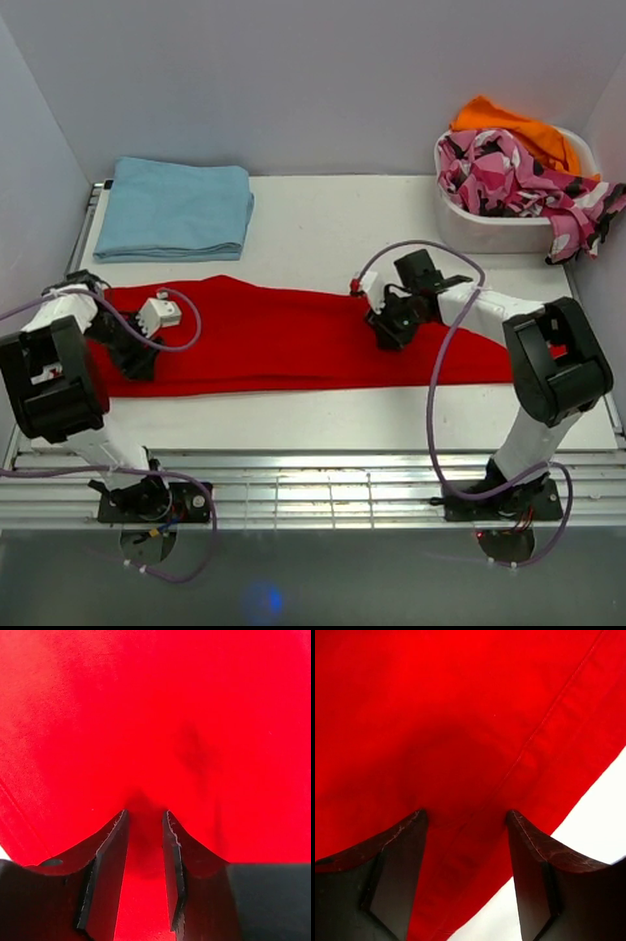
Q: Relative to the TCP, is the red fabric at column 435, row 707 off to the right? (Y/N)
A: N
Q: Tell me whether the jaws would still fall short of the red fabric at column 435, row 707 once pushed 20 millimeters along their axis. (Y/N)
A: Y
